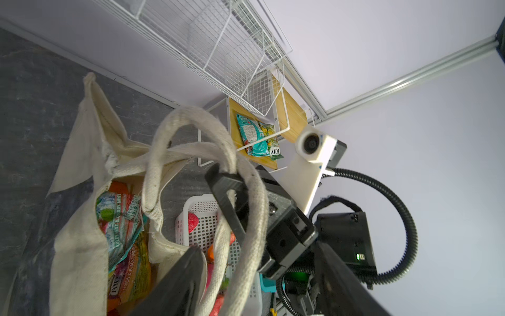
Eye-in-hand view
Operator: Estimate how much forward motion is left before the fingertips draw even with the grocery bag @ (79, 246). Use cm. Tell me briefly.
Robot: 6.2 centimeters from the fingertips.
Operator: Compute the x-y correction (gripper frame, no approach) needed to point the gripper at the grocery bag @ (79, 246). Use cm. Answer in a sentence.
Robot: Move 17.7 centimeters left and 7.0 centimeters down.
